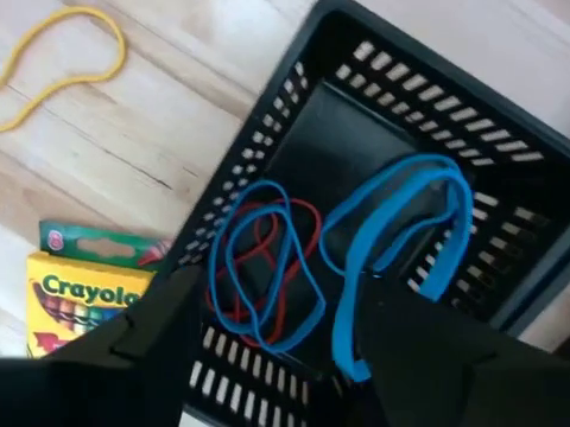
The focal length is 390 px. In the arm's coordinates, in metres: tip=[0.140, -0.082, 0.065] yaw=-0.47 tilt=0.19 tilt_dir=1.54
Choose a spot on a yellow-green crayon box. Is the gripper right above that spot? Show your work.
Yellow-green crayon box: pixel (80, 291)
Spot straight below the gripper: (275, 224)
Offset right in the picture ≈ -0.098 m
Offset up in the picture ≈ -0.036 m
Picture right, in the arm's axes = (cos(yaw), sin(yaw)) = (cos(-0.47), sin(-0.47)) = (0.892, -0.453)
Picture up, in the arm's axes = (-sin(yaw), cos(yaw)) = (0.453, 0.892)
Move = offset right · picture right + offset up · picture up = -0.098 · (0.892, -0.453) + (-0.036) · (0.453, 0.892) = (-0.104, 0.012) m
Goal = tip + move = (0.140, -0.082) + (-0.104, 0.012) = (0.036, -0.070) m
Distance to move = √((-0.104)² + 0.012²) = 0.105 m
Lined up (within 0.02 m)? 0.105 ≥ 0.02, so no
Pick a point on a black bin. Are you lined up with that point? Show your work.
Black bin: pixel (367, 101)
Spot straight below the gripper: (275, 224)
Offset right in the picture ≈ 0.039 m
Offset up in the picture ≈ 0.056 m
Picture right, in the arm's axes = (cos(yaw), sin(yaw)) = (cos(-0.47), sin(-0.47)) = (0.892, -0.453)
Picture up, in the arm's axes = (-sin(yaw), cos(yaw)) = (0.453, 0.892)
Move = offset right · picture right + offset up · picture up = 0.039 · (0.892, -0.453) + 0.056 · (0.453, 0.892) = (0.060, 0.032) m
Goal = tip + move = (0.140, -0.082) + (0.060, 0.032) = (0.200, -0.050) m
Distance to move = √(0.060² + 0.032²) = 0.068 m
Lined up (within 0.02 m)? 0.068 ≥ 0.02, so no
